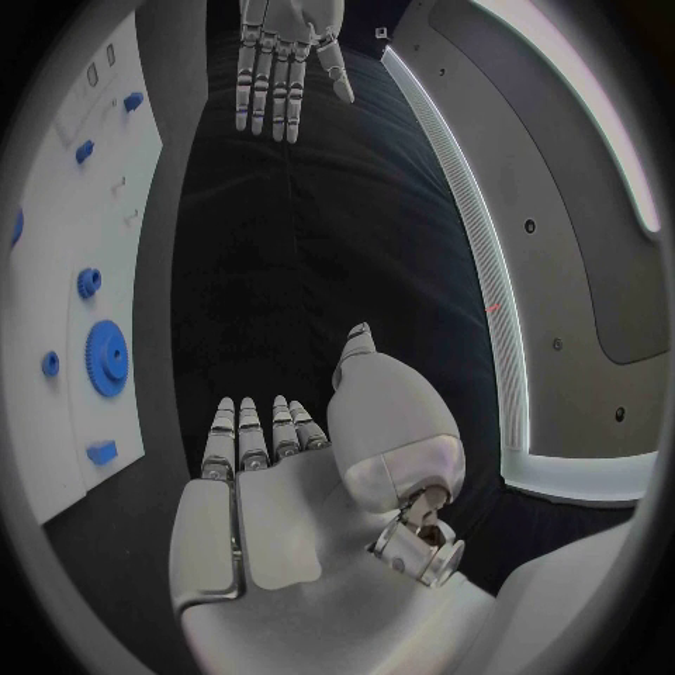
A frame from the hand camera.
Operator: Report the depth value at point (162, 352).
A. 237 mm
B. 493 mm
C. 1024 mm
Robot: A
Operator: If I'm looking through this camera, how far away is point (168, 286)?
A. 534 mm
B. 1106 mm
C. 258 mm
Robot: C
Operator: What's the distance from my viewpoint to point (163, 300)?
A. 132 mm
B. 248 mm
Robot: B
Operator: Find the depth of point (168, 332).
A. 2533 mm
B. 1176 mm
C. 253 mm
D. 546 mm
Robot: C
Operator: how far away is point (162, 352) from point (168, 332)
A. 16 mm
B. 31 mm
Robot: B
